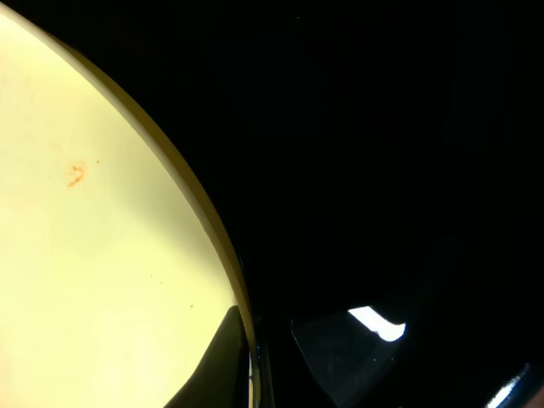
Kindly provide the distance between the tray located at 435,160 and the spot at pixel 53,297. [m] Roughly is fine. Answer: about 0.11 m
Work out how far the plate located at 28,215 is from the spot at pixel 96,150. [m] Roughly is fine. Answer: about 0.03 m
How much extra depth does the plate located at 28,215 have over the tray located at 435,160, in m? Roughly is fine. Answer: about 0.03 m
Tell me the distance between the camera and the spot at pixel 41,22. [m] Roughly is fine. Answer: about 0.08 m
